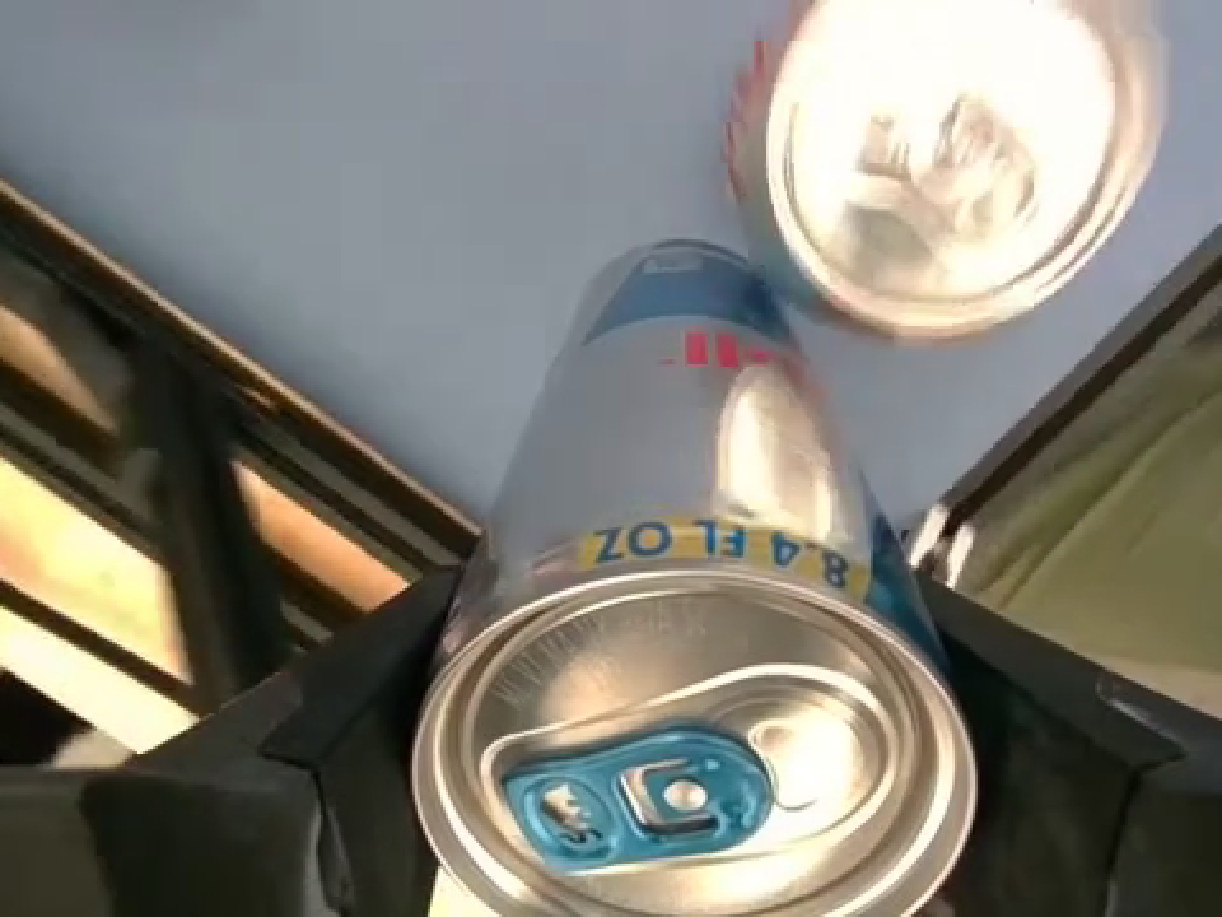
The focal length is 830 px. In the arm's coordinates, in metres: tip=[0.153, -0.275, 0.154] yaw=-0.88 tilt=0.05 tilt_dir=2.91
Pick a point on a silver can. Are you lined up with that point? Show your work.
Silver can: pixel (701, 513)
Where the gripper would land: (668, 610)
Error right in the picture ≈ 0.002 m
Error up in the picture ≈ 0.024 m
Picture right, in the arm's axes = (cos(yaw), sin(yaw)) = (cos(-0.88), sin(-0.88)) = (0.637, -0.771)
Picture up, in the arm's axes = (-sin(yaw), cos(yaw)) = (0.771, 0.637)
Move = error right × picture right + error up × picture up = 0.002 × (0.637, -0.771) + 0.024 × (0.771, 0.637) = (0.020, 0.014) m
Target = tip + move = (0.153, -0.275) + (0.020, 0.014) = (0.173, -0.261) m
Length of the move = √(0.020² + 0.014²) = 0.024 m
Lined up (within 0.02 m)? 0.024 ≥ 0.02, so no
